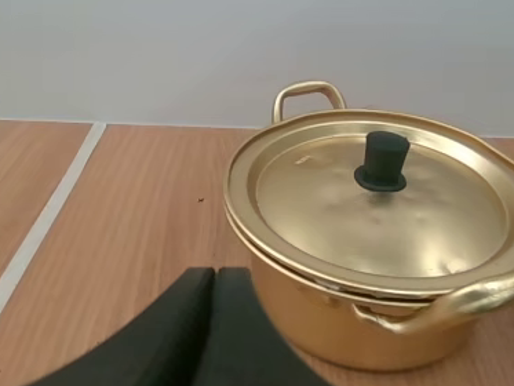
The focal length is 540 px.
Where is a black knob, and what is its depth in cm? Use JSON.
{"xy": [386, 163], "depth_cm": 27.6}
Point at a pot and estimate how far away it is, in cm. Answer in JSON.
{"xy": [369, 316], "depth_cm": 23.2}
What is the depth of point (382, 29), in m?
0.454
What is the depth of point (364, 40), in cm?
45.9
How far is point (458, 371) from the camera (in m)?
0.277
